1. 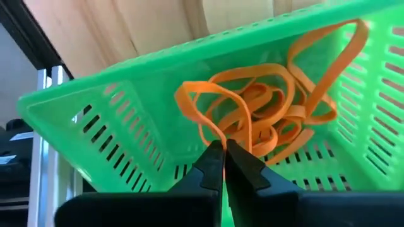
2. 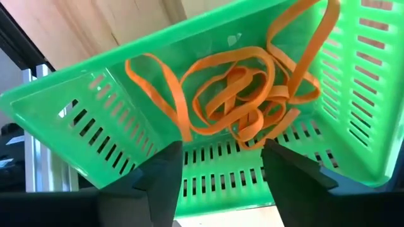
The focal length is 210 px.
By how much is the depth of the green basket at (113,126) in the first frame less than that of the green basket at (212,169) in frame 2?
3.1 cm
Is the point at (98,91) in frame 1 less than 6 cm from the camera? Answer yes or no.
no
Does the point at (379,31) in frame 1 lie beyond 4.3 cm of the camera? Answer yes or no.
yes
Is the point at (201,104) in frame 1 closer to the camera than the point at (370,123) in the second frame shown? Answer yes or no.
no
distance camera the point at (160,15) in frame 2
11.1 cm
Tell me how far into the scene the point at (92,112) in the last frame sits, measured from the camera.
11.5 cm
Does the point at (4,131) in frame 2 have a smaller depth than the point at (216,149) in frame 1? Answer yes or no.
no
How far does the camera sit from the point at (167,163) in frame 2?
7.5 cm
